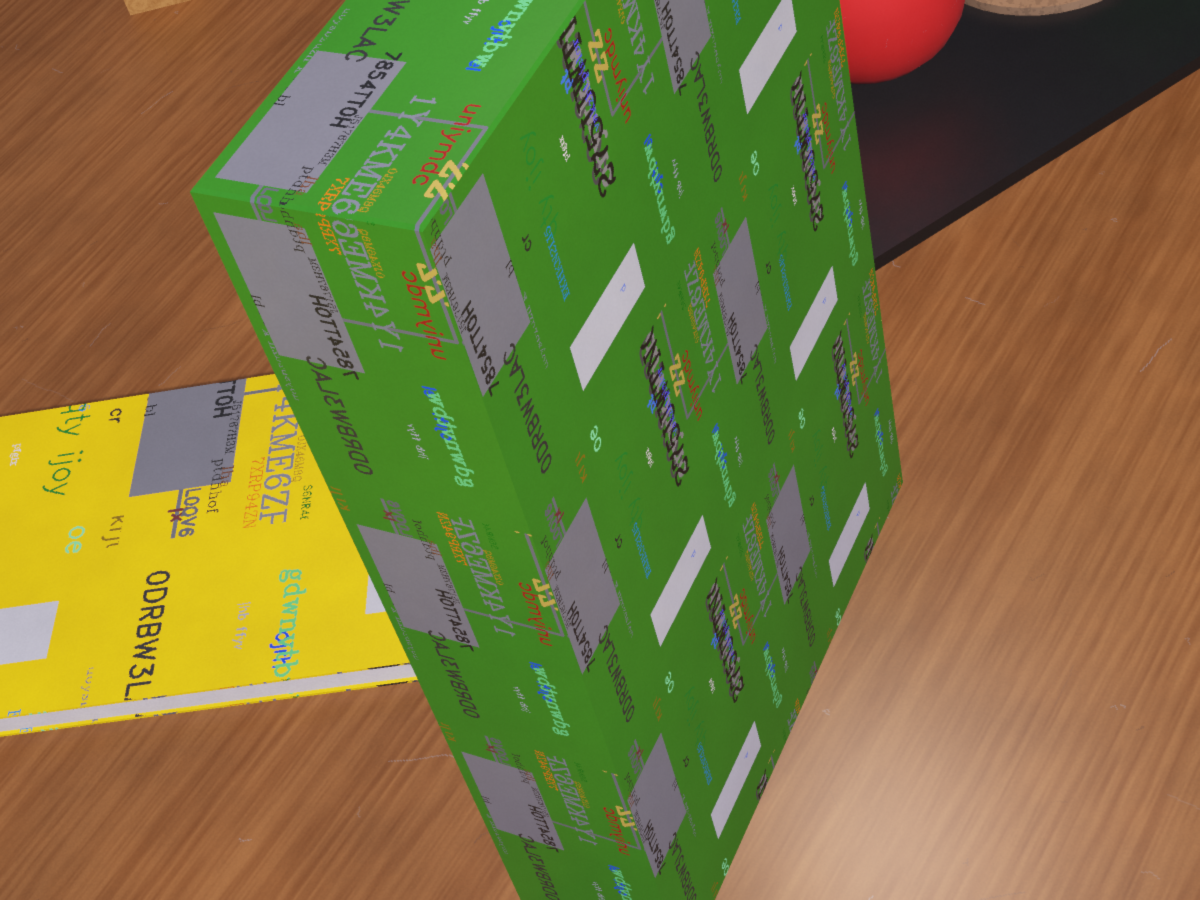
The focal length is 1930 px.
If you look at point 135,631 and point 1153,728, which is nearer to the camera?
point 1153,728

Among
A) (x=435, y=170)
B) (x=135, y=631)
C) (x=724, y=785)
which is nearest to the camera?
(x=435, y=170)

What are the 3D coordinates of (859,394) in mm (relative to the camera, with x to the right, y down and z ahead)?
(82, -18, 609)

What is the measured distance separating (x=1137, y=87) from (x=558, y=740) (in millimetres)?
426

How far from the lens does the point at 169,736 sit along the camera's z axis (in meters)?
0.664

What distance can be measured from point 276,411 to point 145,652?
0.115 metres

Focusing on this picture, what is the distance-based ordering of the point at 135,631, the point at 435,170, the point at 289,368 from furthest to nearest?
1. the point at 135,631
2. the point at 289,368
3. the point at 435,170

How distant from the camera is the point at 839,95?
0.540 meters

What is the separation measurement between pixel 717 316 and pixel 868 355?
0.427ft

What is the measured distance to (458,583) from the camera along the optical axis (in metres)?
0.451

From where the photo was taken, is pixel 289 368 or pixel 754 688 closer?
pixel 289 368

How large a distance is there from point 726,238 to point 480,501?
0.110 metres

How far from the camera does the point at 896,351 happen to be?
2.348ft

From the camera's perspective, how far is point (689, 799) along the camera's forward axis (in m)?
0.543

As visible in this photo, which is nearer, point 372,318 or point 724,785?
point 372,318

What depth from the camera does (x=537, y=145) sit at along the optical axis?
0.389m

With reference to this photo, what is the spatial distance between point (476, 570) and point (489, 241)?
0.094 m

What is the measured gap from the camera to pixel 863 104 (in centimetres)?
80.4

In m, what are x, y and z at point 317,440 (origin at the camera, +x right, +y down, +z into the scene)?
(-0.063, -0.002, 0.430)

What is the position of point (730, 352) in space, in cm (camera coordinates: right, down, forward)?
(3.4, -2.5, 50.4)

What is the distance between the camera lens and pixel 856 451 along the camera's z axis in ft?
2.027

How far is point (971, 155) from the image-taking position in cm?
77.0

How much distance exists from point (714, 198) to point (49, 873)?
33.2cm
